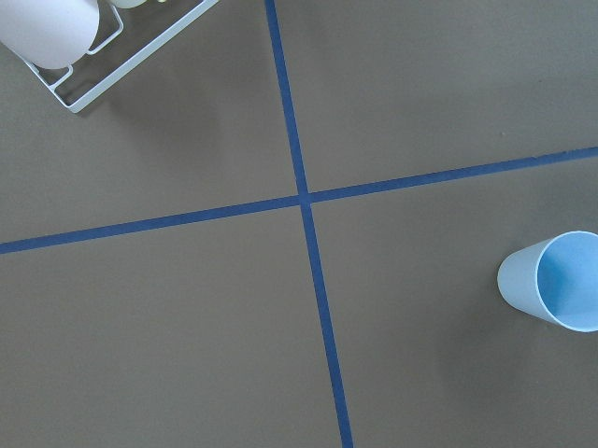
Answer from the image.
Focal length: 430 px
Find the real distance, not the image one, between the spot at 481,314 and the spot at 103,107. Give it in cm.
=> approx 41.4 cm
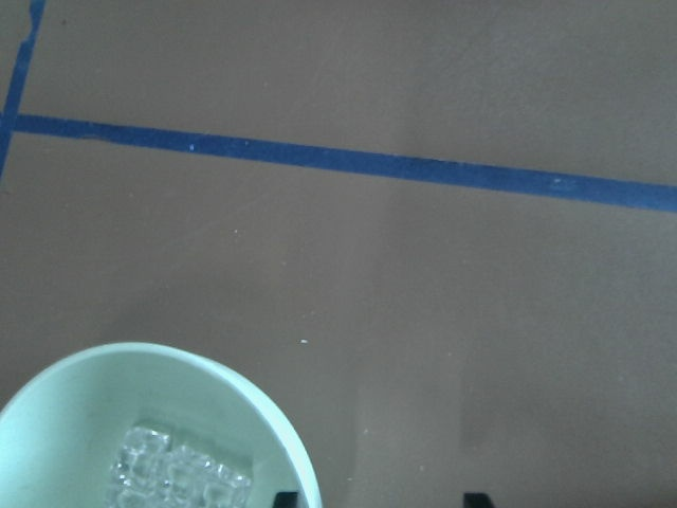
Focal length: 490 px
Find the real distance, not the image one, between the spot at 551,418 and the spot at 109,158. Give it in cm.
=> approx 23.3 cm
